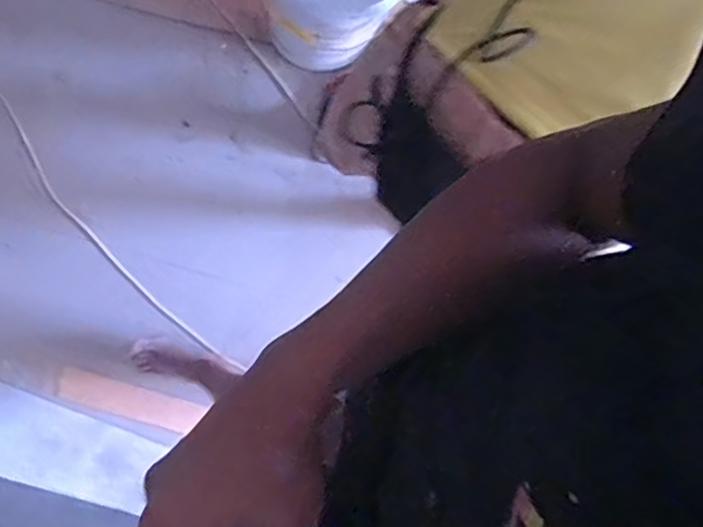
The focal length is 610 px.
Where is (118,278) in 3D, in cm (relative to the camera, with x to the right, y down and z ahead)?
(-55.5, 3.8, 137.3)

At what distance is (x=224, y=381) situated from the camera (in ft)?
4.333

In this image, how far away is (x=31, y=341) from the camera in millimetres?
1333

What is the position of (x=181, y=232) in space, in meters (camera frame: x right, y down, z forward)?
(-0.416, -0.075, 1.427)

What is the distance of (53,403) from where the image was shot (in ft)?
4.271

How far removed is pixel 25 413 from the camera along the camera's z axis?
49.47 inches

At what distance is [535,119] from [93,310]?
1.112 meters

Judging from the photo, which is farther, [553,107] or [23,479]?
[23,479]

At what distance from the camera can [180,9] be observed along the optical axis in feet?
4.826

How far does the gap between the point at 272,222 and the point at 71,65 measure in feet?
2.190

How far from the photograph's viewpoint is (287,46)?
57.77 inches

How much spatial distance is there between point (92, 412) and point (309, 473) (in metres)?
1.129

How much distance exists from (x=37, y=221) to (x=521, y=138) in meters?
1.190

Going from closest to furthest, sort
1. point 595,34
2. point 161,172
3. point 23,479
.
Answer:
point 595,34, point 23,479, point 161,172

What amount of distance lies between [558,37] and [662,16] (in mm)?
91

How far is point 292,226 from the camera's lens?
1481 mm

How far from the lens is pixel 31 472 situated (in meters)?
1.159

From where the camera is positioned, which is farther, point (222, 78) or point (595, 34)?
point (222, 78)

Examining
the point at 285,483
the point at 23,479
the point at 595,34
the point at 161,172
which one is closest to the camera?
the point at 285,483

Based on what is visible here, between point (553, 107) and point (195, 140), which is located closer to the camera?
point (553, 107)

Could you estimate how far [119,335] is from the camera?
4.488 ft

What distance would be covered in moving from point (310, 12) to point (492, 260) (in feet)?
3.193

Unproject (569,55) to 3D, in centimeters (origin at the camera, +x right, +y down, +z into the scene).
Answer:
(19.3, -19.4, 58.7)
